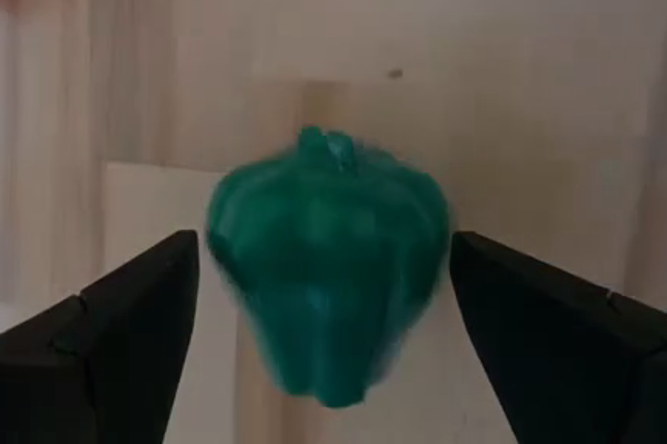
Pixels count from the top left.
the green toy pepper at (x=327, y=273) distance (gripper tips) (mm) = 19
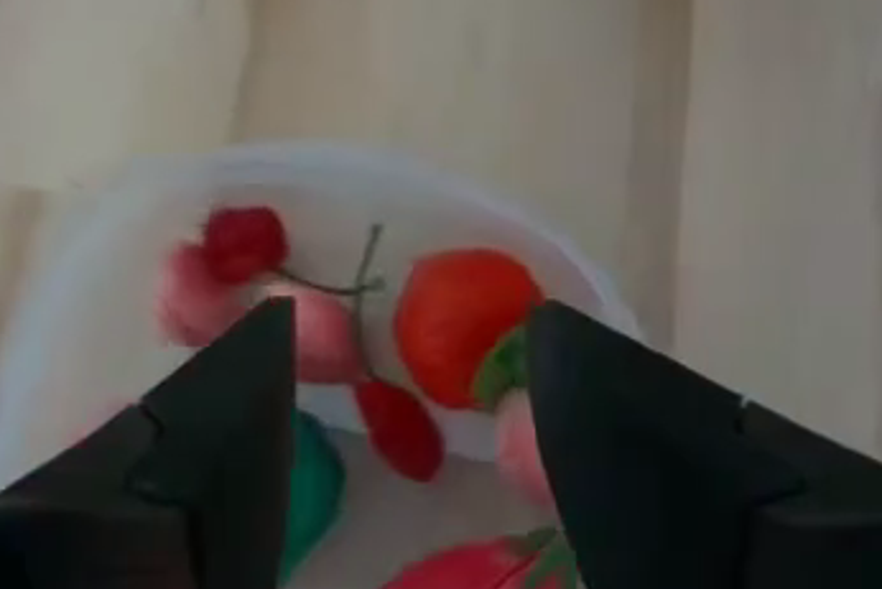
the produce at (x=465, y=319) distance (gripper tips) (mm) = 90
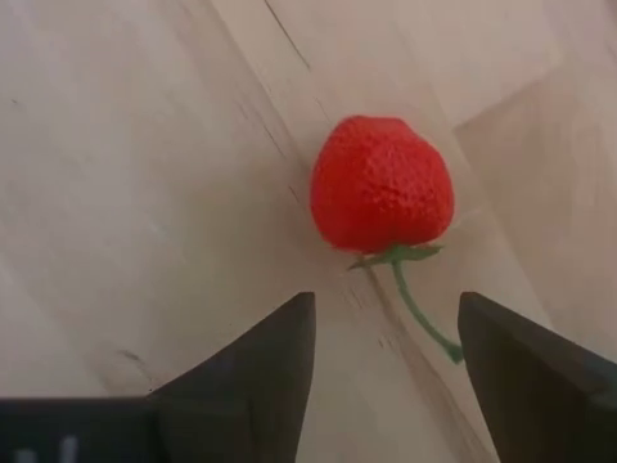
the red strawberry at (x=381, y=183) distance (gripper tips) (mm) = 33
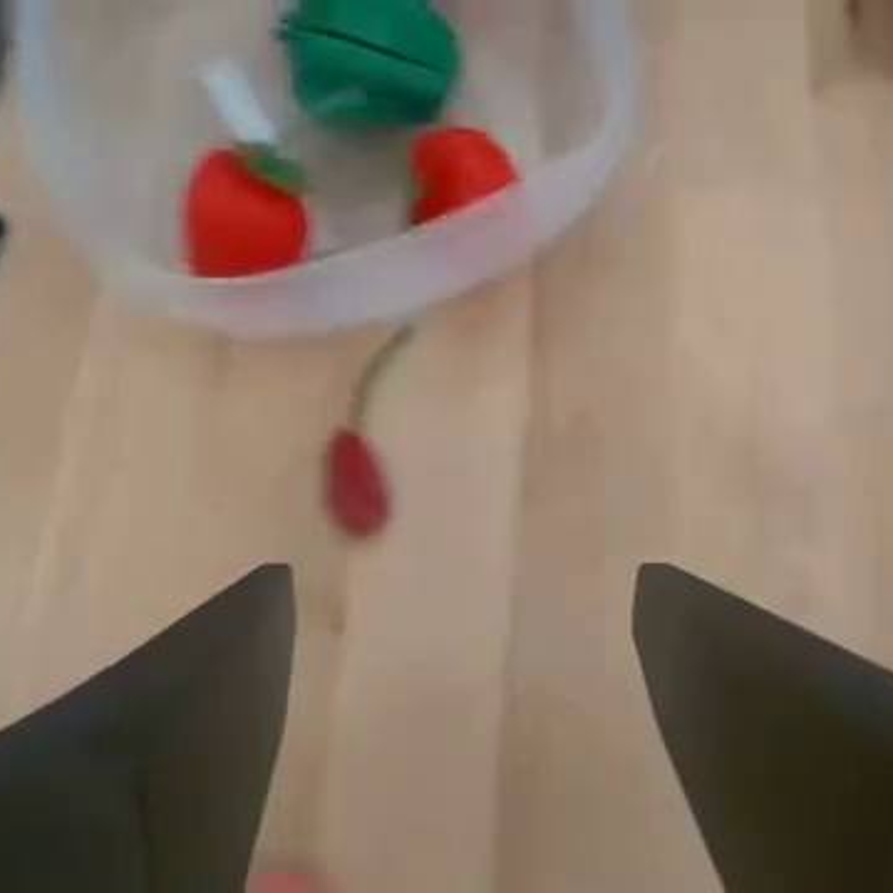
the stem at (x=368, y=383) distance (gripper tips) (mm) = 140
